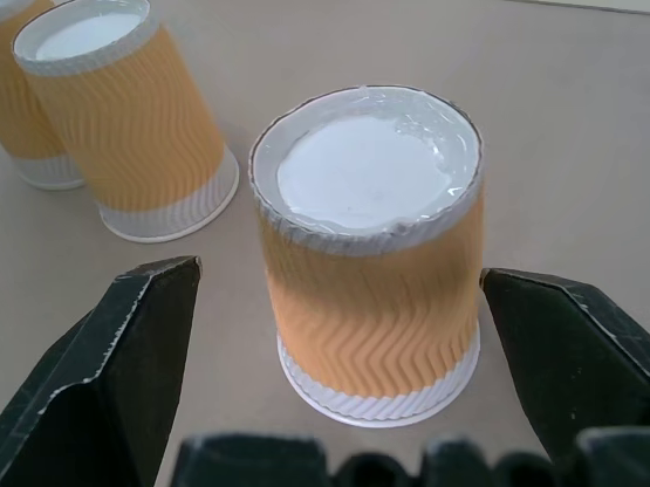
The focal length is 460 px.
[request] Using depth, how far is the lone cup seen at (370, 251) from the counter seen at (595, 121), in mm? Answer in a sentence.
[reply] The counter seen at (595, 121) lies at a distance from the lone cup seen at (370, 251) of about 184 mm.
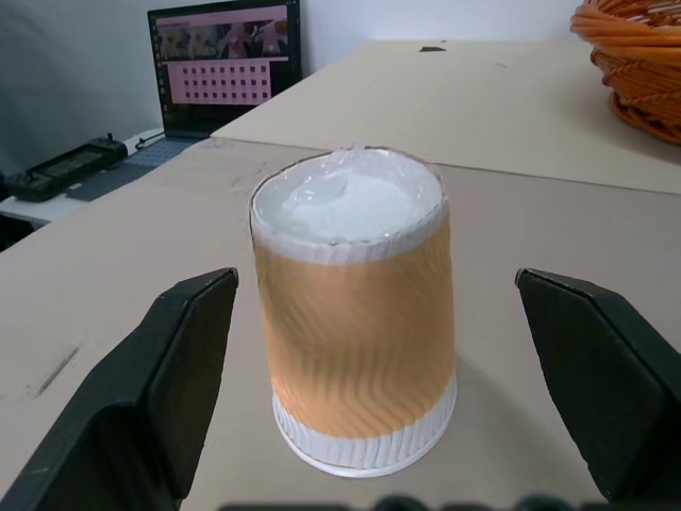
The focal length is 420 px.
[request] Using depth, how far is the lit screen seen at (225, 59) from the point at (505, 418), in mm? Answer in a sentence.
[reply] The point at (505, 418) lies at a distance from the lit screen seen at (225, 59) of about 774 mm.
